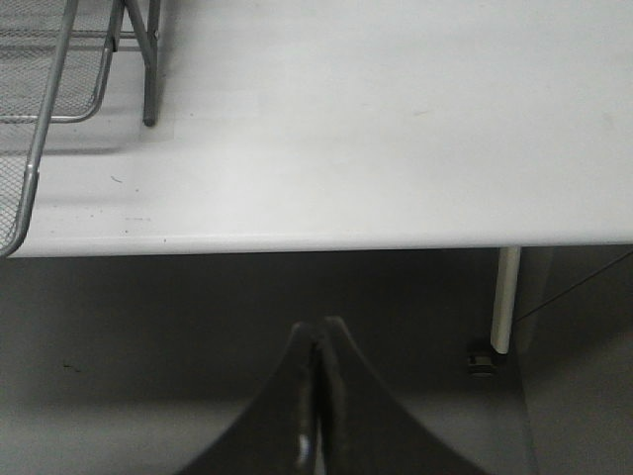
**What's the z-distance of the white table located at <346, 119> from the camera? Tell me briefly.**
Depth: 17.3 in.

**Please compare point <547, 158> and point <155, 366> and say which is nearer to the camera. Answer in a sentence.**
Point <547, 158> sits closer.

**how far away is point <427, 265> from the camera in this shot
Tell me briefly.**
Somewhere near 44.1 in.

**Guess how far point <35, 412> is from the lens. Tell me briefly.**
Around 41.3 in.

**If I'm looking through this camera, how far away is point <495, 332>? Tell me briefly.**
40.3 in from the camera.

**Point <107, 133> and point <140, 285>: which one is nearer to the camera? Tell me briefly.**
Point <107, 133>, I think.

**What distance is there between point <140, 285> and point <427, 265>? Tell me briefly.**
26.0 in

